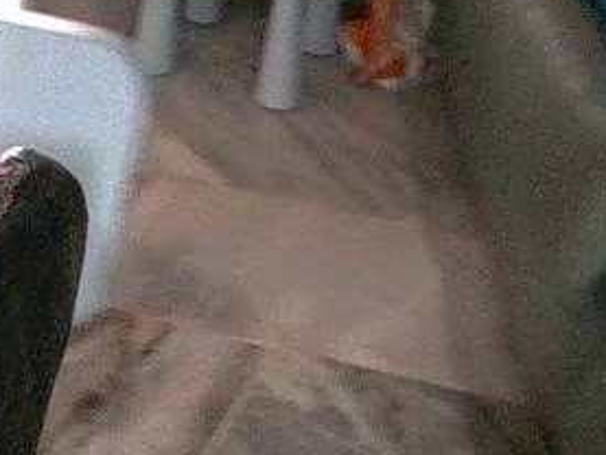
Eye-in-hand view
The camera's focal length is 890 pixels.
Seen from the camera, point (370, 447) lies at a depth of 1.062 meters.
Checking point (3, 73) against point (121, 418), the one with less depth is point (3, 73).
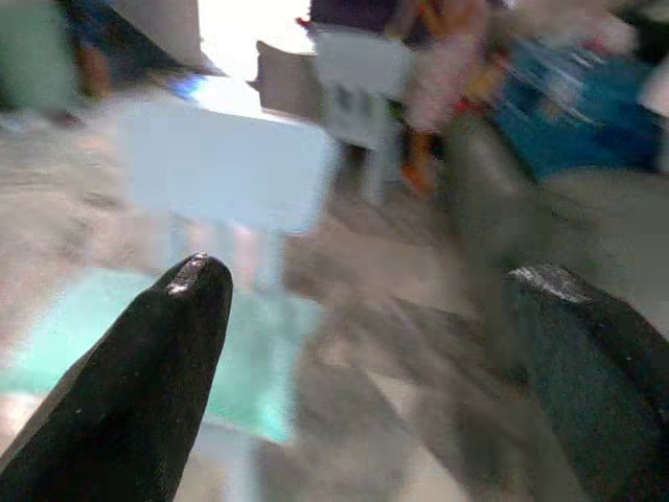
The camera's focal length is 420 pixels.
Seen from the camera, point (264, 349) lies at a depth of 0.628 meters.
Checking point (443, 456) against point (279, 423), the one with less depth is point (279, 423).
